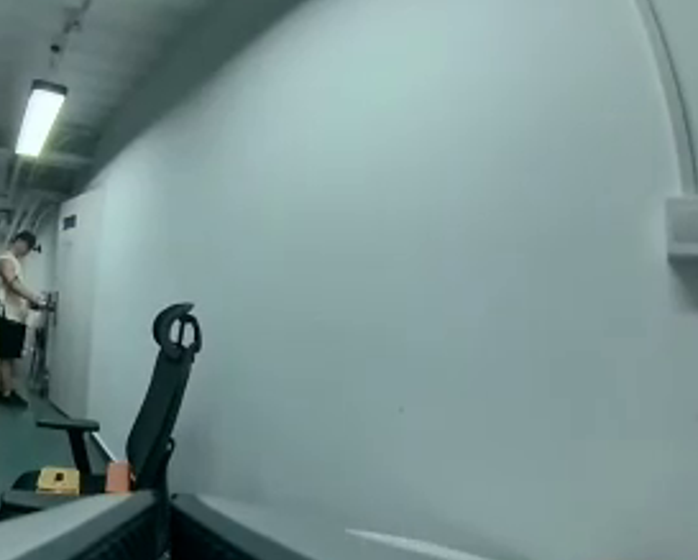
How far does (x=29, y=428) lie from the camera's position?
2.262 metres

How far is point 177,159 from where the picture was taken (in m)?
1.793

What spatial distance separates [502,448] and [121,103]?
10.436 feet

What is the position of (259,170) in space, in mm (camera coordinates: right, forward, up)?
(-297, 1356, 396)

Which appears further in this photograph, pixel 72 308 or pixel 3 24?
pixel 72 308

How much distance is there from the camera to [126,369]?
1.950 m

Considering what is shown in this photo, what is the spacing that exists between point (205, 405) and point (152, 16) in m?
2.024

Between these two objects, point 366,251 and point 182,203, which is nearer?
point 366,251

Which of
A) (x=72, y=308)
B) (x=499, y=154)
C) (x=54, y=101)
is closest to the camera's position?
(x=499, y=154)

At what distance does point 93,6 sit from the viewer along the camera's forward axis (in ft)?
4.892

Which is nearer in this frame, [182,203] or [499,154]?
[499,154]

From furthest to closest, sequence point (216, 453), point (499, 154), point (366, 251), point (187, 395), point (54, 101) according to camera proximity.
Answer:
point (54, 101) → point (187, 395) → point (216, 453) → point (366, 251) → point (499, 154)

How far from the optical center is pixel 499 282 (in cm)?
83.4

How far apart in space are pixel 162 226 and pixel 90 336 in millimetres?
1370

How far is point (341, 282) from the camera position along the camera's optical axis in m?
1.082

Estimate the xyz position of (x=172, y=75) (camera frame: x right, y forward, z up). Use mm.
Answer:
(-907, 1948, 1216)

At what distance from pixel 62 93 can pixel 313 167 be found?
1.678 m

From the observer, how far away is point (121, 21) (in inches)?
65.83

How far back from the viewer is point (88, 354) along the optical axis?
2452mm

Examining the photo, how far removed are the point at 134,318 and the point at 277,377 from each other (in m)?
1.234

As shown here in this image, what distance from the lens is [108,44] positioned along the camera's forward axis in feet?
6.008

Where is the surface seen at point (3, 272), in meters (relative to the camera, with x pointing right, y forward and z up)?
(-3.170, 2.644, 0.136)

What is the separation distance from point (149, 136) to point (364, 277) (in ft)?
5.941
